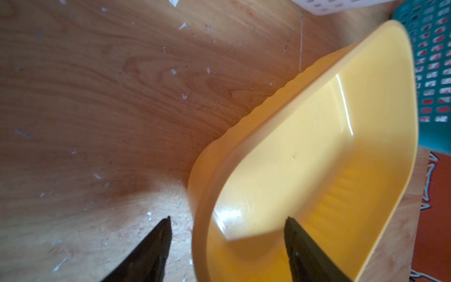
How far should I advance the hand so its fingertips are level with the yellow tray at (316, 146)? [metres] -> 0.105 m
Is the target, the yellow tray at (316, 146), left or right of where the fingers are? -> right
